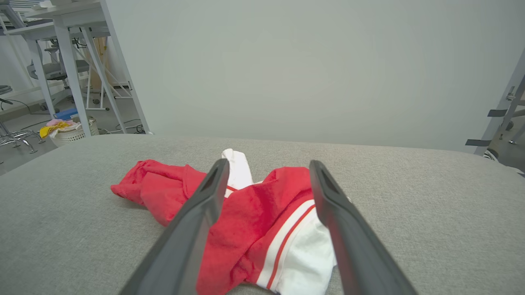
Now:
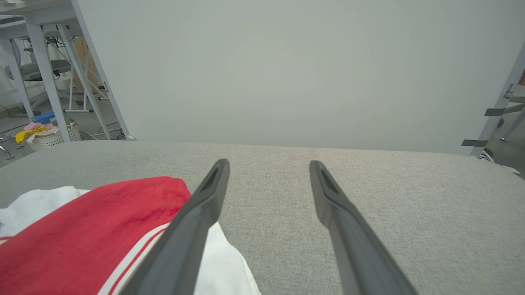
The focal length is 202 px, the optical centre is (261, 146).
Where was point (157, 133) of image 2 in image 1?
[175, 129]
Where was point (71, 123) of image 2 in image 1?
[91, 120]
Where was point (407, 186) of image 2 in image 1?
[408, 175]
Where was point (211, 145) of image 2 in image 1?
[230, 139]
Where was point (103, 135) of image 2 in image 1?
[120, 132]
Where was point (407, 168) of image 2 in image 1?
[409, 161]
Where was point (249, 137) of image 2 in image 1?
[262, 134]
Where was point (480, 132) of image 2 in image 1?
[483, 132]
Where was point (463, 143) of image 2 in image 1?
[467, 143]
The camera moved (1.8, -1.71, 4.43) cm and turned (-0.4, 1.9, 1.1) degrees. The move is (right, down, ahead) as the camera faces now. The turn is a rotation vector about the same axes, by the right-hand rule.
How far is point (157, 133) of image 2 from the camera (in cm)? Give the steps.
Same point in image 1: (175, 129)
Lens distortion: small
Without the rotation = (175, 129) rotated by (0.4, -1.9, -1.1) degrees = (167, 129)
Shift in x = 167 - 157 = 10 px
Pixels from centre = 167 - 261 = -94 px
Depth = (focal length · move right - pixels from centre · move ahead) / shift = (202 · 1.8 - (-94) · 4.43) / 10 = (363.6 - (-416.42)) / 10 = 780.02 / 10 = 78.0 cm
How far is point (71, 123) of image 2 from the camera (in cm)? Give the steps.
Same point in image 1: (91, 120)
Lens distortion: too large to triangulate
Depth by eye ≈ 126.7 cm
